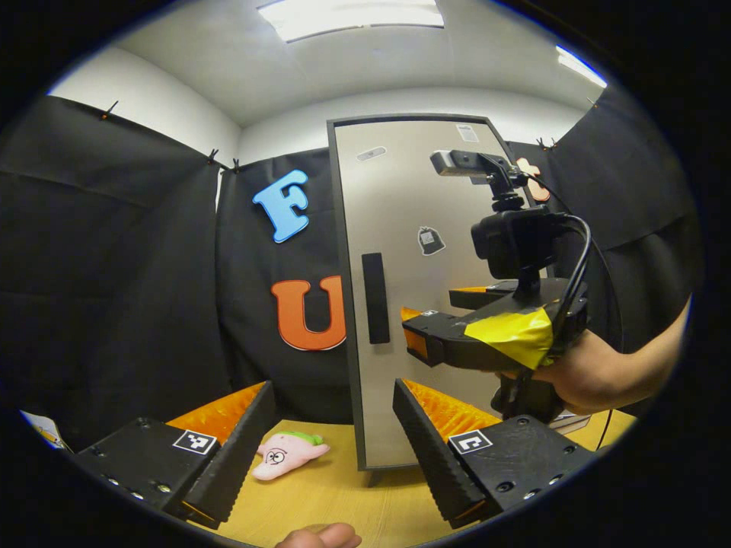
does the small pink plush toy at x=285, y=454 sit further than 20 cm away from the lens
Yes.
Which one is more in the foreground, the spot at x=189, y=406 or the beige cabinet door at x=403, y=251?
The beige cabinet door at x=403, y=251.
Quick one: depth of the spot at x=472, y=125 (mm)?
Around 382 mm.
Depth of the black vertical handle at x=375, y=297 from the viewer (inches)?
Around 12.7 in.
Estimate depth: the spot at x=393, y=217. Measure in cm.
Around 36.1 cm.
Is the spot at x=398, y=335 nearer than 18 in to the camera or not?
Yes.
